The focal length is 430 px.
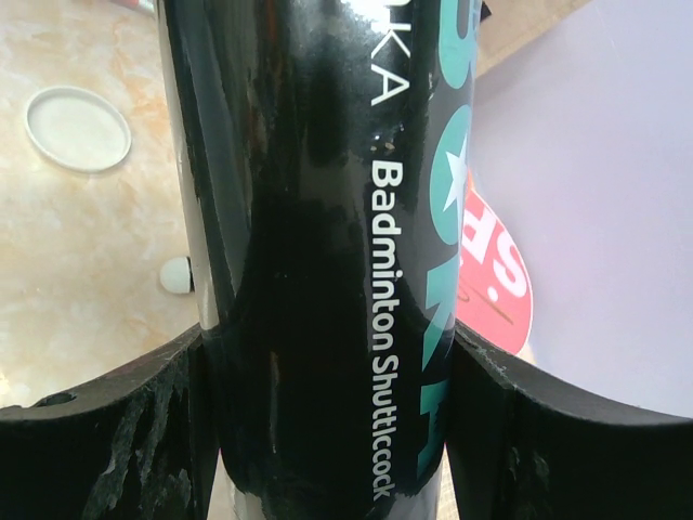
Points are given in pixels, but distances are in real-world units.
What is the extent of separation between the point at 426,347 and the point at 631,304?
0.582 m

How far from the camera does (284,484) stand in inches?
3.79

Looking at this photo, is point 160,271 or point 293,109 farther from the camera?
point 160,271

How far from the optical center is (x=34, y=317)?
25.5cm

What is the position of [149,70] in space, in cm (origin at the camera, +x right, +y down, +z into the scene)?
(-16.8, -16.5, 36.0)

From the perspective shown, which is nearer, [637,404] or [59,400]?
[59,400]

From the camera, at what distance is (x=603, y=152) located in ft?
1.839

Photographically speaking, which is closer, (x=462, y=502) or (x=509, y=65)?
(x=462, y=502)

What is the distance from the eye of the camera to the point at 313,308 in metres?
0.084

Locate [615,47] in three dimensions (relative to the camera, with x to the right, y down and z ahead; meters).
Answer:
(0.346, -0.278, 0.539)

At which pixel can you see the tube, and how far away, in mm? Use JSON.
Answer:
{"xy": [326, 217], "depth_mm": 79}

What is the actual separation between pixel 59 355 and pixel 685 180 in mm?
651

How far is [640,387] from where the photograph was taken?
553 mm

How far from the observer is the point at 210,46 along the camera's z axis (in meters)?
0.075

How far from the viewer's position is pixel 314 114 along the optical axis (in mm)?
74

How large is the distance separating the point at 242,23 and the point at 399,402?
0.265 ft

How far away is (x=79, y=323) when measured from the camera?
269 mm

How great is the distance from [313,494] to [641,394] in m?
0.617
